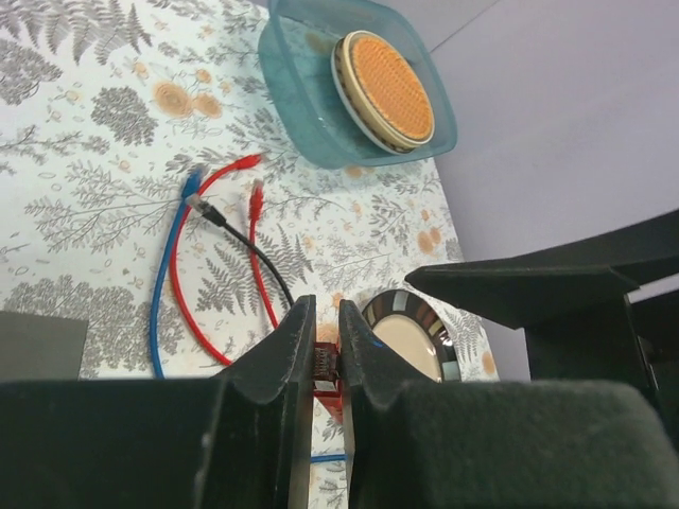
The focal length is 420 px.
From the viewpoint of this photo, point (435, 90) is 71.5 cm away.
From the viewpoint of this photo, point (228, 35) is 51.5 cm away.
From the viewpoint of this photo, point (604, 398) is 3.3 cm away.
